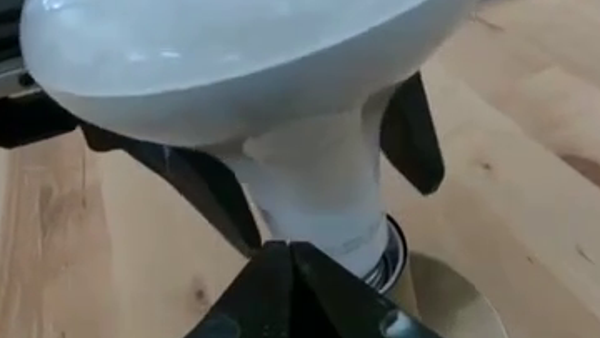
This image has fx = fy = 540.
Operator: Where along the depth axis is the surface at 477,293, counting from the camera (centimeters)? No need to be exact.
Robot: Approx. 23cm
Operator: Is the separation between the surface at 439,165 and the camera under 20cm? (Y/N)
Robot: Y
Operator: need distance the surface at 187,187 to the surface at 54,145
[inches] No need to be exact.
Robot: Approx. 11in
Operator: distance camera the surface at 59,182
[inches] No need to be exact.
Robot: Approx. 14in
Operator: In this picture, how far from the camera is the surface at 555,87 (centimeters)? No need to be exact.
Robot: Approx. 30cm
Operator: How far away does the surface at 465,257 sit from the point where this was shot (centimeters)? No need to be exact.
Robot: Approx. 24cm
